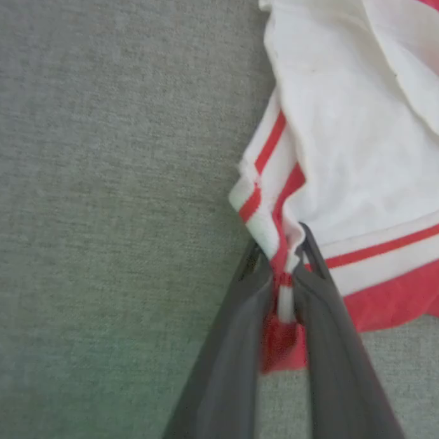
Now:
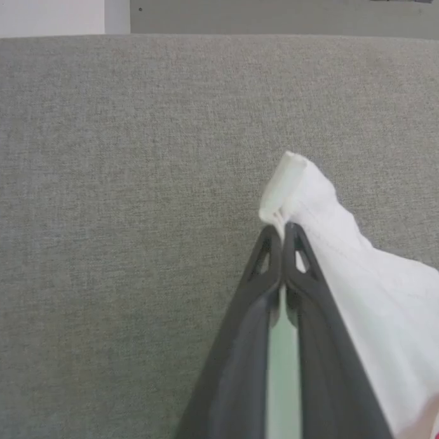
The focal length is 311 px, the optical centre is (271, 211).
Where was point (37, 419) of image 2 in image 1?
out of view
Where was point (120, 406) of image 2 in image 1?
out of view
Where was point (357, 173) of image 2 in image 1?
out of view
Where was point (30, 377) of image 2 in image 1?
out of view
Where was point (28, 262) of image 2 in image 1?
out of view
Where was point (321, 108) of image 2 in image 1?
out of view
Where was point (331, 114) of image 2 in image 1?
out of view
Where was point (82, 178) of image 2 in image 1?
out of view
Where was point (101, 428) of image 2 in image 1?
out of view
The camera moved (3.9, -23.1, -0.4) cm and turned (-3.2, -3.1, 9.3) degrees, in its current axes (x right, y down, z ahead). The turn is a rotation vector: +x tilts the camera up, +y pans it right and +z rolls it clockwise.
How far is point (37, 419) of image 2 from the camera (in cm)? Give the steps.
In image 1: out of view, so can't triangulate
Depth by eye ≈ 12.6 cm
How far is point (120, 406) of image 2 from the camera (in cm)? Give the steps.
In image 1: out of view, so can't triangulate
Depth by eye ≈ 13.3 cm
